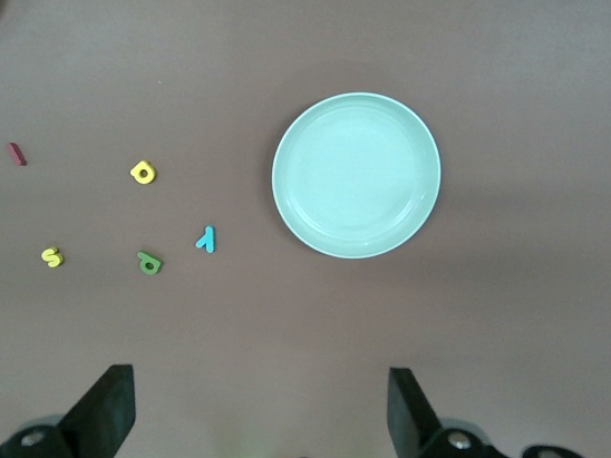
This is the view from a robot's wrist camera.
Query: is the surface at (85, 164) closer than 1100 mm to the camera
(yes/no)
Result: yes
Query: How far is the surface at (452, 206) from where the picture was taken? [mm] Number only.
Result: 547
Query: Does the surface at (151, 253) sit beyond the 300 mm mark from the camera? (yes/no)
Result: yes
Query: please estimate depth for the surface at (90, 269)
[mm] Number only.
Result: 569
